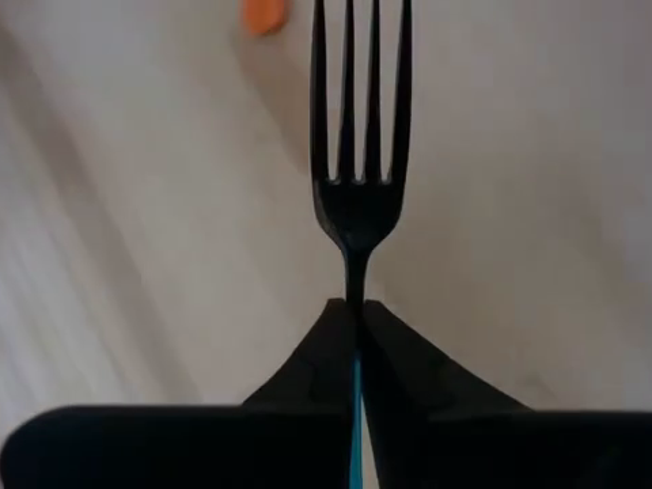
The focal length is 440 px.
Estimate how far the spot at pixel column 22, row 247 lies from the blue-handled fork at column 359, row 208 in the physical scene. A rough figure will do.
Close to 27 centimetres.
Quick one: the blue-handled fork at column 359, row 208 or the spot at pixel column 22, row 247, which is farther out from the camera?
The spot at pixel column 22, row 247 sits farther back.
depth of the spot at pixel column 127, row 67
A rough figure will do.
Around 22 centimetres.
Where along the depth axis is the spot at pixel column 538, row 307, counting from the camera? A rough figure will do.
Approximately 15 centimetres.
Distance of the spot at pixel column 632, row 395 relative to the spot at pixel column 127, row 67? A rough figure will do.
Around 25 centimetres.
Next, the distance between the spot at pixel column 363, row 186 and the spot at pixel column 538, row 307. A rough figure will do.
Just about 9 centimetres.
From where this photo was taken, how far away is the spot at pixel column 363, row 186? A rough figure will do.
The camera is 10 centimetres from the spot at pixel column 363, row 186.
Is the spot at pixel column 82, row 334 located more distant from the camera compared to the spot at pixel column 632, row 395?
yes
